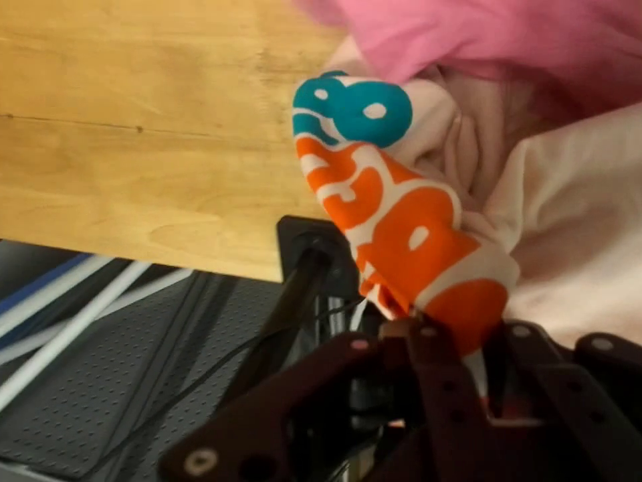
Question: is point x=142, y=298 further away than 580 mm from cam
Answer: yep

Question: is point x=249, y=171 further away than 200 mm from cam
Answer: yep

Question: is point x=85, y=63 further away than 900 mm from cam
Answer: nope

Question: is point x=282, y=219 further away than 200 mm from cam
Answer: yep

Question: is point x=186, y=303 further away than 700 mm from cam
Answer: yep

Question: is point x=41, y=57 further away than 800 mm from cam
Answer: nope

